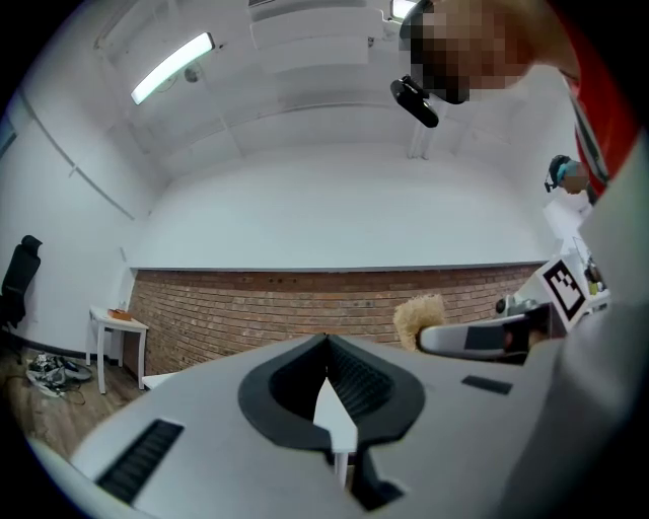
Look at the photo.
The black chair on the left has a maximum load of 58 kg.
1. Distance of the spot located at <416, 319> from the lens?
I'd estimate 12.7 cm.
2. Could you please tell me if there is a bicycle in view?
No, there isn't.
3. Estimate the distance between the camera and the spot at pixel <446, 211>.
Somewhere near 116.8 cm.
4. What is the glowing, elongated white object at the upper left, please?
A ceiling light
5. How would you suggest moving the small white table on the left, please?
Clear its top, then lift it level.
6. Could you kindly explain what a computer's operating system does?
It manages the computer's hardware and lets other programs run on it.
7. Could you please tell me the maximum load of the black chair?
58 kg
